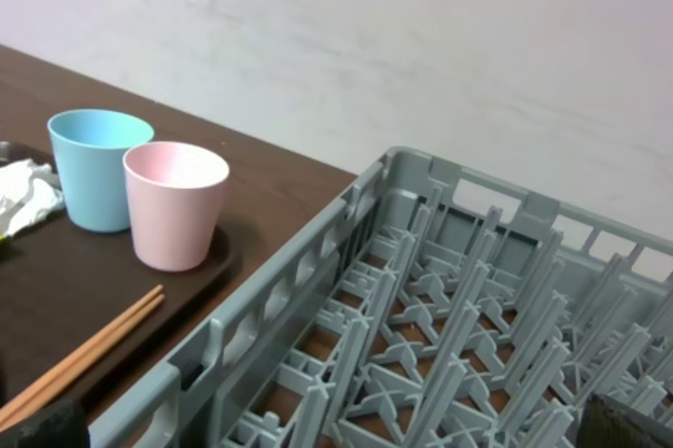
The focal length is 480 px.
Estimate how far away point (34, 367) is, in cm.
28.2
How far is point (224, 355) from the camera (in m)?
0.23
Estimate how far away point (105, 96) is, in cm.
66.7
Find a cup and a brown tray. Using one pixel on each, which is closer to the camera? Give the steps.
Cup: pixel (96, 134), depth ≈ 39.5 cm
Brown tray: pixel (11, 310), depth ≈ 31.2 cm
Compare the depths: 31.2 < 39.5
Closer: brown tray
